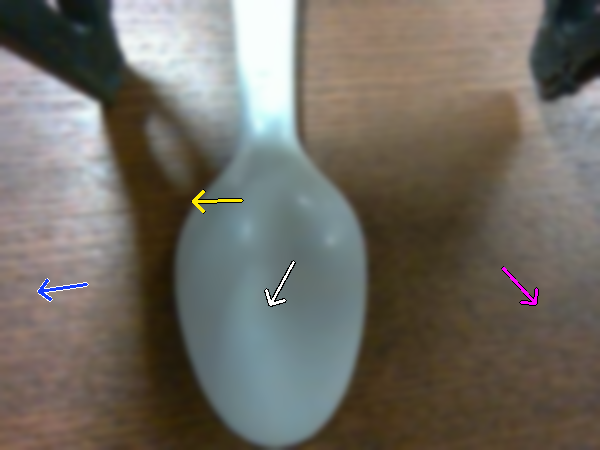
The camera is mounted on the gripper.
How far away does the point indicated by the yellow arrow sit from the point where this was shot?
3.4 in
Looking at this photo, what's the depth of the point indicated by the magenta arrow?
3.0 in
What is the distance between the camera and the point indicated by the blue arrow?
3.2 in
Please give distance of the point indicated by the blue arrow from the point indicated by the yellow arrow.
1.3 in
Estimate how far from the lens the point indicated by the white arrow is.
2.6 in
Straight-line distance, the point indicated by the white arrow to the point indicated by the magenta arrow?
2.0 in
